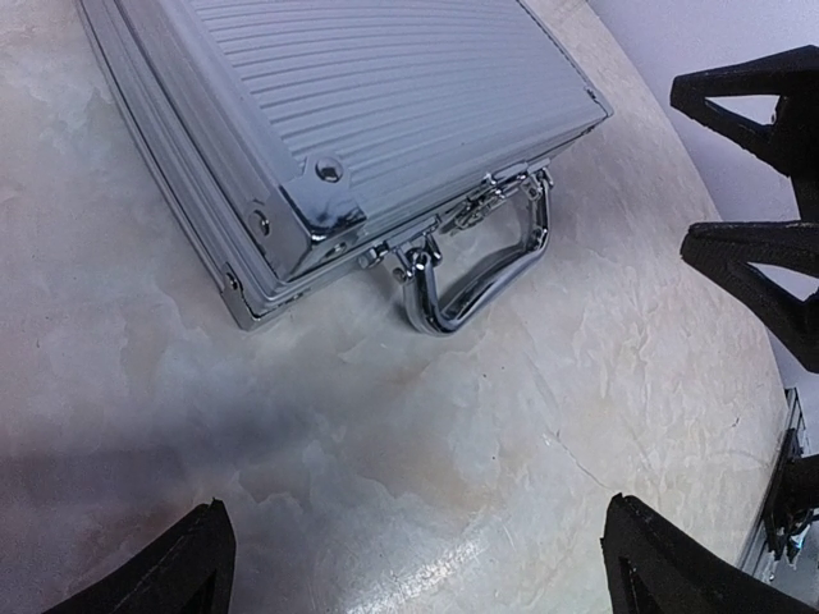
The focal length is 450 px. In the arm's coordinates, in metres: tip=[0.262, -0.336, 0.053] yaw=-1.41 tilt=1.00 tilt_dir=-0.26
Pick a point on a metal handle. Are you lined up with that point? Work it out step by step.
Metal handle: at (437, 316)
Where the gripper would land if lowered straight down: (337, 522)
Offset right in the image ≈ 0.028 m
Offset up in the image ≈ 0.069 m
Image right, in the arm's axes = (cos(yaw), sin(yaw)) = (cos(-1.41), sin(-1.41)) = (0.160, -0.987)
Image up, in the arm's axes = (-sin(yaw), cos(yaw)) = (0.987, 0.160)
Move = offset right × image right + offset up × image up = 0.028 × (0.160, -0.987) + 0.069 × (0.987, 0.160) = (0.073, -0.017) m
New position = tip + move = (0.262, -0.336) + (0.073, -0.017) = (0.335, -0.353) m
Length of the move = √(0.073² + (-0.017)²) = 0.075 m
Lined up (within 0.02 m)? 0.075 ≥ 0.02, so no
